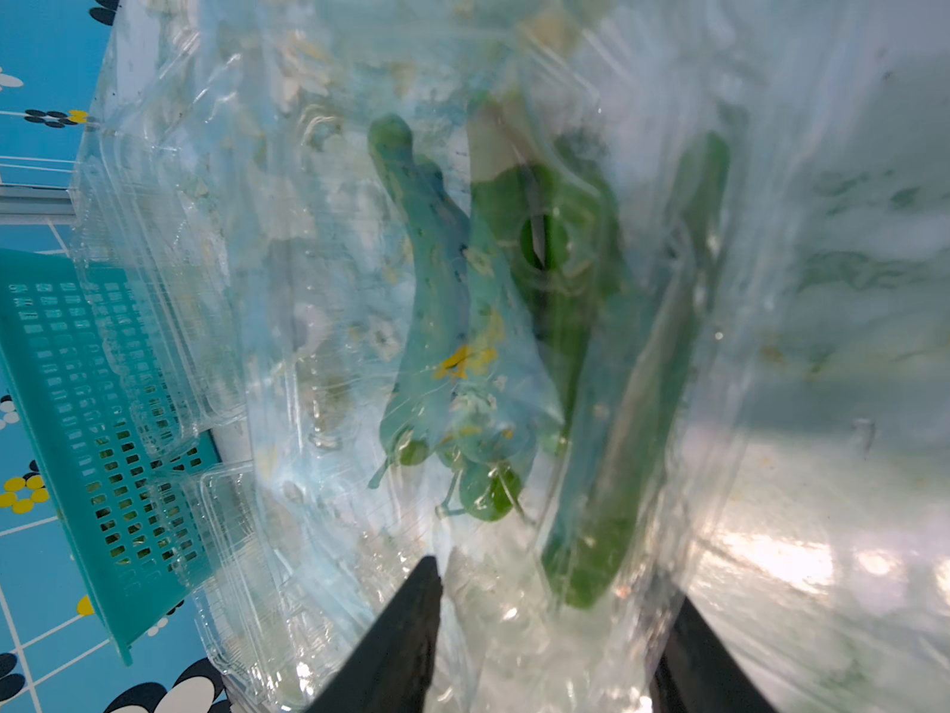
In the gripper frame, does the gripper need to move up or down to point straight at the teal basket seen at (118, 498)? Down
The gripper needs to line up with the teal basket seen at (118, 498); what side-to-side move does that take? Left by 35.0 cm
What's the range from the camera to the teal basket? 34.2 cm
